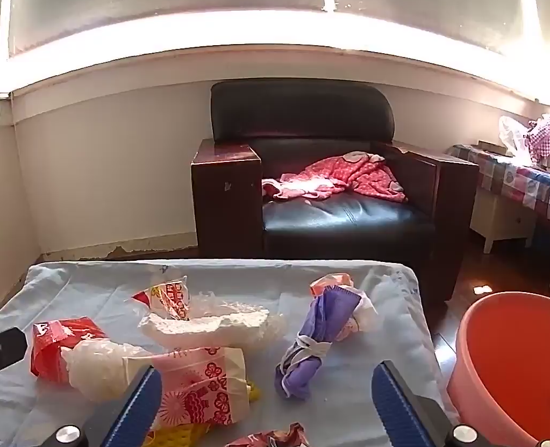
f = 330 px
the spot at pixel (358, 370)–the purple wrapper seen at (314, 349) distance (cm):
5
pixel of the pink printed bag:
(207, 387)
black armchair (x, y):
(336, 183)
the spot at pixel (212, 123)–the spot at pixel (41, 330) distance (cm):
120
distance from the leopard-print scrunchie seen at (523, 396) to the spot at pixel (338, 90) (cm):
No leopard-print scrunchie in this image
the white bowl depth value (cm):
Not in the image
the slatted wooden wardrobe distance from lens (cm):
No slatted wooden wardrobe in view
